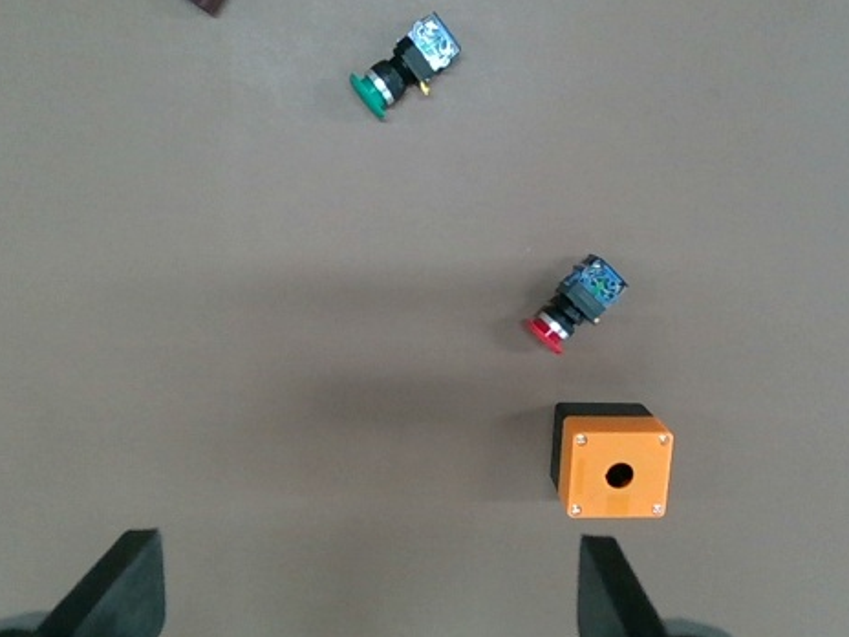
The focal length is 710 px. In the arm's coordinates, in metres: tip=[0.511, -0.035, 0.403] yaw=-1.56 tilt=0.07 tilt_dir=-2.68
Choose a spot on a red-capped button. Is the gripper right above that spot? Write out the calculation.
Red-capped button: pixel (575, 310)
Going straight down, the gripper lands at: (388, 275)
Error right in the picture ~ 0.145 m
Error up in the picture ~ -0.027 m
Picture right, in the arm's axes = (cos(yaw), sin(yaw)) = (cos(-1.56), sin(-1.56)) = (0.011, -1.000)
Picture up, in the arm's axes = (-sin(yaw), cos(yaw)) = (1.000, 0.011)
Move = error right * picture right + error up * picture up = 0.145 * (0.011, -1.000) + (-0.027) * (1.000, 0.011) = (-0.025, -0.145) m
Goal = tip + move = (0.511, -0.035) + (-0.025, -0.145) = (0.486, -0.180) m
Length of the move = sqrt((-0.025)**2 + (-0.145)**2) = 0.147 m
Lined up (within 0.02 m)? 0.147 >= 0.02, so no
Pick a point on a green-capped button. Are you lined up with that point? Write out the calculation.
Green-capped button: pixel (403, 68)
Going straight down, the gripper lands at: (388, 275)
Error right in the picture ~ 0.015 m
Error up in the picture ~ 0.154 m
Picture right, in the arm's axes = (cos(yaw), sin(yaw)) = (cos(-1.56), sin(-1.56)) = (0.011, -1.000)
Picture up, in the arm's axes = (-sin(yaw), cos(yaw)) = (1.000, 0.011)
Move = error right * picture right + error up * picture up = 0.015 * (0.011, -1.000) + 0.154 * (1.000, 0.011) = (0.154, -0.013) m
Goal = tip + move = (0.511, -0.035) + (0.154, -0.013) = (0.665, -0.048) m
Length of the move = sqrt(0.154**2 + (-0.013)**2) = 0.155 m
Lined up (within 0.02 m)? 0.155 >= 0.02, so no
